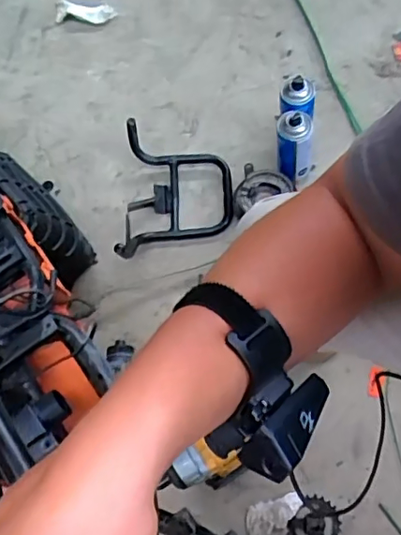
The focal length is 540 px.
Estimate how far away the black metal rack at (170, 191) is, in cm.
97.4
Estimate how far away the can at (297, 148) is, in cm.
95.9
